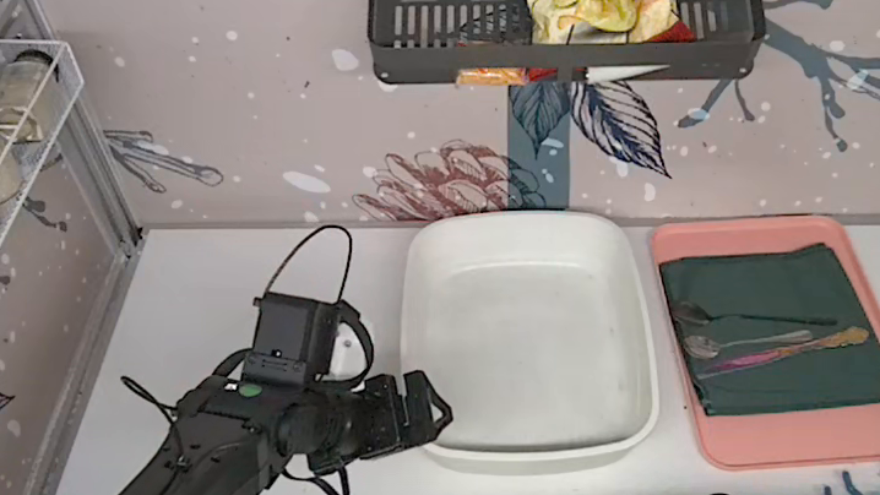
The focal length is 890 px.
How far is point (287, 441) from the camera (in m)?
0.631
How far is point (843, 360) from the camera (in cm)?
108.0
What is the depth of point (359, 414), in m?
0.765
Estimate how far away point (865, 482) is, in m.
0.973
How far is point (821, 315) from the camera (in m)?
1.122
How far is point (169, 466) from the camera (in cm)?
55.6
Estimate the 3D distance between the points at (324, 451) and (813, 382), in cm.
62.0
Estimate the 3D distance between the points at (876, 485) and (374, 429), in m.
0.564
